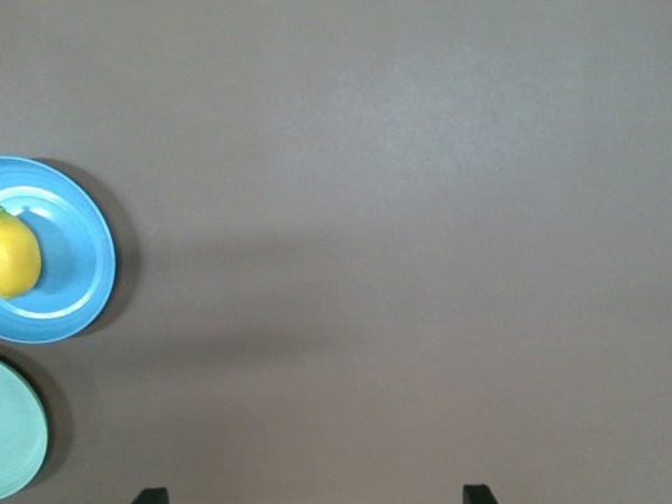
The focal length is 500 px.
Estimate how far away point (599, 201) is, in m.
0.54
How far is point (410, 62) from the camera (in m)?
0.51
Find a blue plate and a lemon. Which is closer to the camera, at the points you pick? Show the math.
Blue plate: pixel (71, 293), depth ≈ 54.4 cm
Lemon: pixel (3, 257), depth ≈ 48.1 cm
Comparison: 48.1 < 54.4
Answer: lemon
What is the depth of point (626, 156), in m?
0.53
